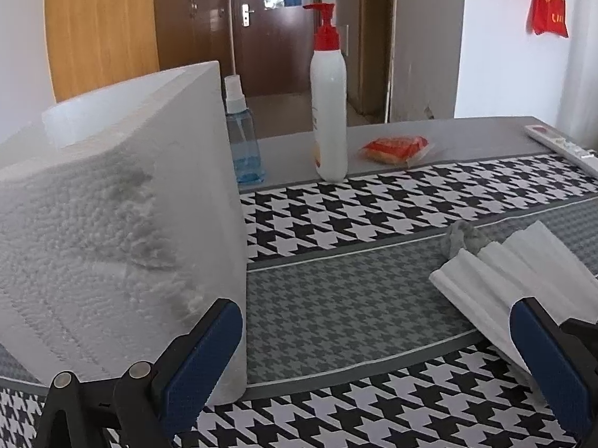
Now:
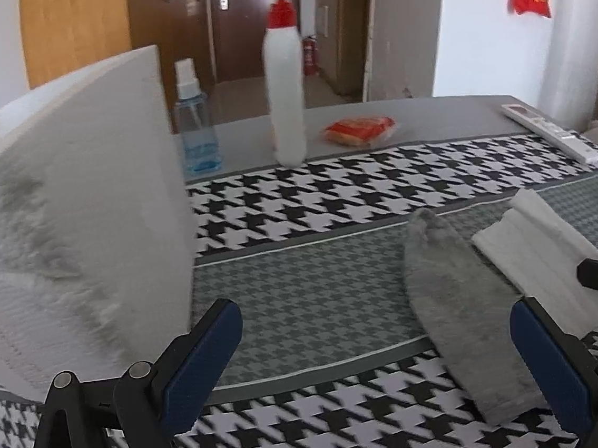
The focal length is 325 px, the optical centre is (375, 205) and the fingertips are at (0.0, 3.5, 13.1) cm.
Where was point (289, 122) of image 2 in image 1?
[333, 140]
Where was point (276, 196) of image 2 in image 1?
[322, 208]
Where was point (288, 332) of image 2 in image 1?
[343, 330]
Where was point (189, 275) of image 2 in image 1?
[244, 278]
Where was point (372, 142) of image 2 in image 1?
[409, 160]
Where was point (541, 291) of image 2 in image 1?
[565, 296]
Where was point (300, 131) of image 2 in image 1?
[342, 148]
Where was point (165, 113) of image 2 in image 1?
[226, 125]
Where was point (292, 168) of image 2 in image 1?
[334, 183]
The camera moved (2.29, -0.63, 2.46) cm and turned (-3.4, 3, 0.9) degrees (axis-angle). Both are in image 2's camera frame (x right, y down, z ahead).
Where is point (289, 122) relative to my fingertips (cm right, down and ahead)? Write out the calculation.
In image 1: (333, 140)
Lens distortion: too large to triangulate
Depth ≈ 31.4 cm
Right of the camera ≈ -8.7 cm
Down from the camera ≈ -8.4 cm
Offset = (right, down, depth) − fingertips = (-8.7, -8.4, 31.4) − (0.0, 3.5, 13.1) = (-8.7, -11.9, 18.3) cm
Between the fingers? no
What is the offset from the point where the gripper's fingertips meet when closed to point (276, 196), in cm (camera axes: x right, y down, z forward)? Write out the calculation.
In image 1: (322, 208)
Lens distortion: too large to triangulate
Depth ≈ 30.0 cm
Right of the camera ≈ -9.4 cm
Down from the camera ≈ -0.9 cm
Offset = (right, down, depth) − fingertips = (-9.4, -0.9, 30.0) − (0.0, 3.5, 13.1) = (-9.4, -4.4, 16.9) cm
Between the fingers? no
